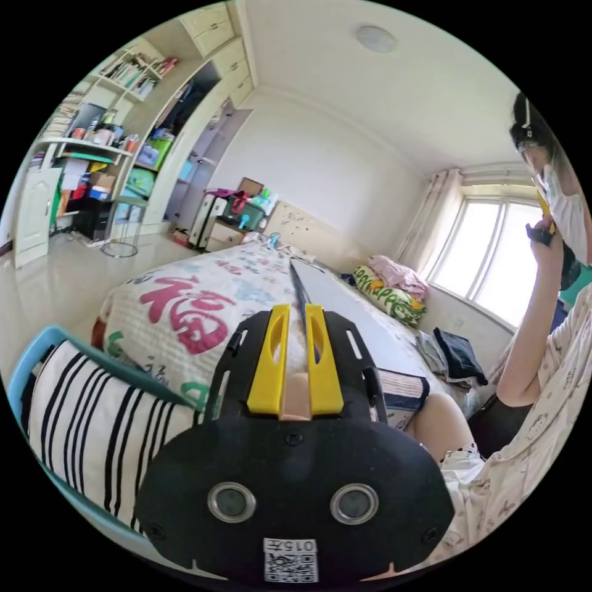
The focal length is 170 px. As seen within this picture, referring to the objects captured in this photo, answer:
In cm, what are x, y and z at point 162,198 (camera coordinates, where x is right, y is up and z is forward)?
(-189.7, 142.0, 166.6)

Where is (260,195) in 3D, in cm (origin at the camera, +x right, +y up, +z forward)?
(-58.1, 155.9, 222.4)

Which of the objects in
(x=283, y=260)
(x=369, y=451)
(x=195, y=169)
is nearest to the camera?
(x=369, y=451)

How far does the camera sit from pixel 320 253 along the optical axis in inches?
107.21

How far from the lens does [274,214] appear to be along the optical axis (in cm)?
246.6

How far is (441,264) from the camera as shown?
79.49 inches

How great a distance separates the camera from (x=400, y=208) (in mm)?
2520

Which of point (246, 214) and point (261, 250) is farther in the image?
point (246, 214)

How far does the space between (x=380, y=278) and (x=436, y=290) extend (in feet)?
2.491

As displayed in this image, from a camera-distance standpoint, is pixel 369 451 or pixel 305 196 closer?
pixel 369 451

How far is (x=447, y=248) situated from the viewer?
6.408ft

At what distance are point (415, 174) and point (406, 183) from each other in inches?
13.05

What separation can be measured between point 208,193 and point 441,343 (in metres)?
2.908

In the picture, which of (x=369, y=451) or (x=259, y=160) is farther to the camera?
(x=259, y=160)

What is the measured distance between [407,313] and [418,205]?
7.115ft

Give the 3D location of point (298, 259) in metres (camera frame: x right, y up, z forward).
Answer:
(-0.017, 0.564, 2.242)

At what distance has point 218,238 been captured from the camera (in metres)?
2.023

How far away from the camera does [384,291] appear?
1.802m

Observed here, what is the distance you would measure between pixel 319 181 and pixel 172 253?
7.856 ft

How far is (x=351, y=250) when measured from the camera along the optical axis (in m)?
2.754

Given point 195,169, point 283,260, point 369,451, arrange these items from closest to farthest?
1. point 369,451
2. point 283,260
3. point 195,169

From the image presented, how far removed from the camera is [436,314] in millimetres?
1669

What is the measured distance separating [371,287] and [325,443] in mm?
2198
